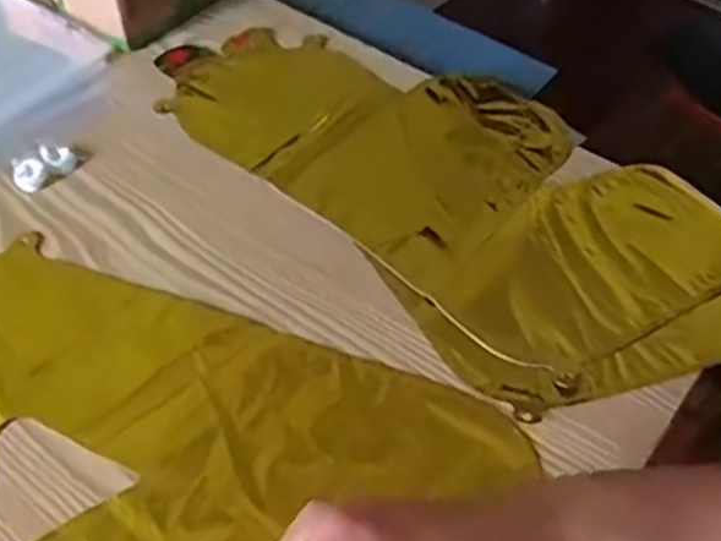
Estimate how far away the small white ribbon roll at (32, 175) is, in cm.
53.7
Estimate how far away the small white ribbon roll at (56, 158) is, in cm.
54.8
